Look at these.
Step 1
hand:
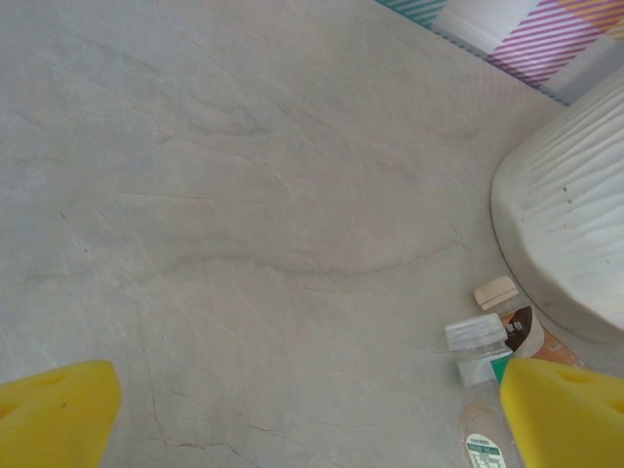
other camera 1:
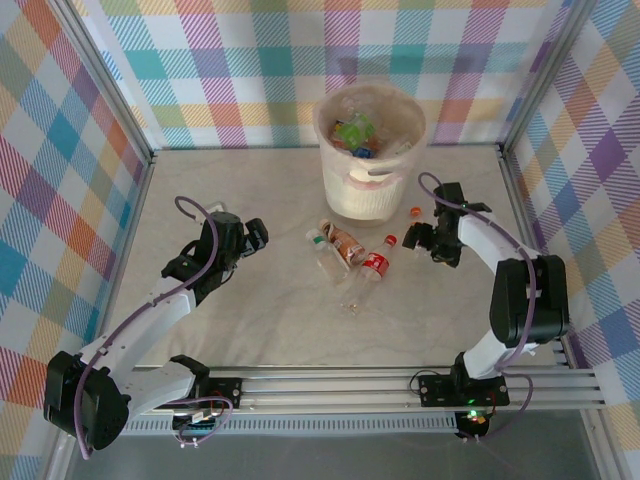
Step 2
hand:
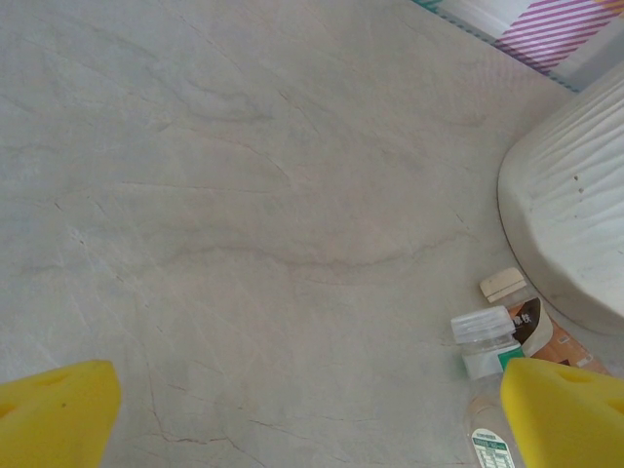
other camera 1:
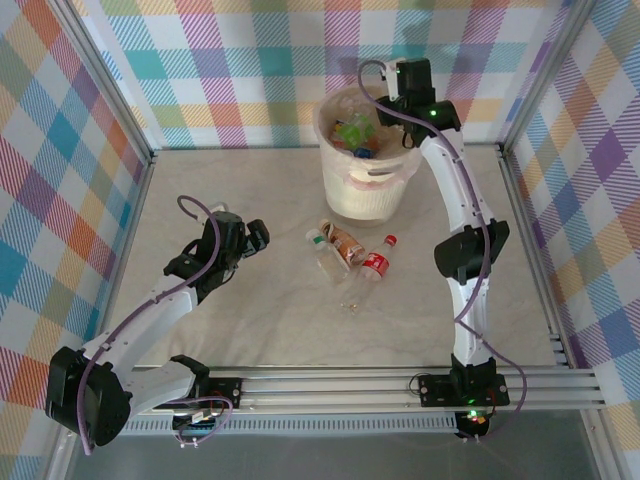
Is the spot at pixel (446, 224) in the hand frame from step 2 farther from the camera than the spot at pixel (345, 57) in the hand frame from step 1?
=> no
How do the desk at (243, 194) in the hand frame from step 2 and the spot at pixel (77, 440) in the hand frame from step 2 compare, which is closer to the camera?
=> spot at pixel (77, 440) in the hand frame from step 2
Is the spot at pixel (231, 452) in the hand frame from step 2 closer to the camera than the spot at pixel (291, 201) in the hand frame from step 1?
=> yes
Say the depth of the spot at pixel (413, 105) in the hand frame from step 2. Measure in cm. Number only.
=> 37.3
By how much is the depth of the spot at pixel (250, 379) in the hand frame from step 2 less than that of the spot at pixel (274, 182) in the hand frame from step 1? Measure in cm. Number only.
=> 6.6
